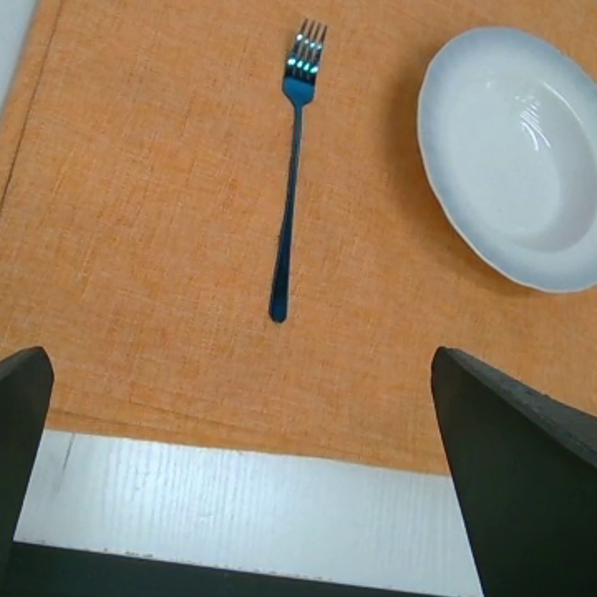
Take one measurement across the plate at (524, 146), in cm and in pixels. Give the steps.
Physical size ≈ 20.5 cm
Edges: (465, 34), (591, 286)
Apparent size = √((591 - 465)² + (286 - 34)²) = 282 px
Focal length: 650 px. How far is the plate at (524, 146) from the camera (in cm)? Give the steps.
Distance = focal length · physical size / apparent size = 650 · 20.5 / 282 = 47.3 cm
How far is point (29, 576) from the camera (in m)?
0.325
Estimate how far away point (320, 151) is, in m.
0.443
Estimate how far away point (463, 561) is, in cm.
42.1
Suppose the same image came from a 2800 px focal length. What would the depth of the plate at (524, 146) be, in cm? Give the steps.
Distance = focal length · physical size / apparent size = 2800 · 20.5 / 282 = 203.5 cm
